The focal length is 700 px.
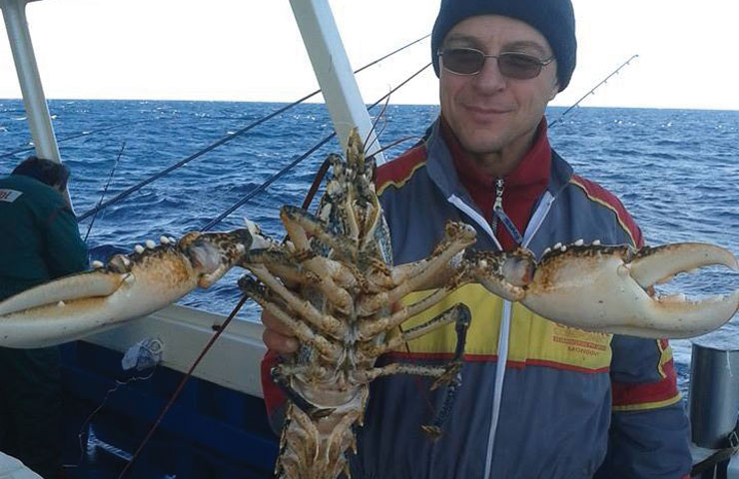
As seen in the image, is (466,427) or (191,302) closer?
(466,427)

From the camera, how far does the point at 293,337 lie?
1.91m

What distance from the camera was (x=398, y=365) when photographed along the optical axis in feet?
6.42

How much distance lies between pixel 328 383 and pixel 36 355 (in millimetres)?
2780

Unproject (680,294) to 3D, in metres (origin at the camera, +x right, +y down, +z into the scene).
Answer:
(0.70, 0.12, 1.56)

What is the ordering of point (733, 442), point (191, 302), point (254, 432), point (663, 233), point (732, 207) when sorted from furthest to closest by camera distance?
point (732, 207), point (663, 233), point (191, 302), point (254, 432), point (733, 442)

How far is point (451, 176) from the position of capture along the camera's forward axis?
2.18 metres

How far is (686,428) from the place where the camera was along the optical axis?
2.33m

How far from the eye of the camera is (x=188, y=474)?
398 cm

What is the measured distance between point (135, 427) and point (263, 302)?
2.93 m

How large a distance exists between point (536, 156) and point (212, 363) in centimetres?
228

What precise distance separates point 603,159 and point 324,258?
854 inches

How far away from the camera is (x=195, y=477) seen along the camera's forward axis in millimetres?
3959

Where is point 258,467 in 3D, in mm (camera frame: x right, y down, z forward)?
(-588, 1205, 3678)

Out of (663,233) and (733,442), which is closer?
(733,442)

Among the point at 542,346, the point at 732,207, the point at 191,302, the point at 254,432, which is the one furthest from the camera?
the point at 732,207

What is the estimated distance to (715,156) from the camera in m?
25.8

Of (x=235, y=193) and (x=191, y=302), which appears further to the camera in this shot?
(x=235, y=193)

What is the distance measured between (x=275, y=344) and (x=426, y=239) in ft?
1.93

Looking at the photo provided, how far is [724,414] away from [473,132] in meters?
1.61

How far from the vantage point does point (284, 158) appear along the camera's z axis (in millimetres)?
15750

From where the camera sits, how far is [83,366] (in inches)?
182

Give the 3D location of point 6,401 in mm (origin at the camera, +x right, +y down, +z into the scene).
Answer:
(-2164, 968, 4152)
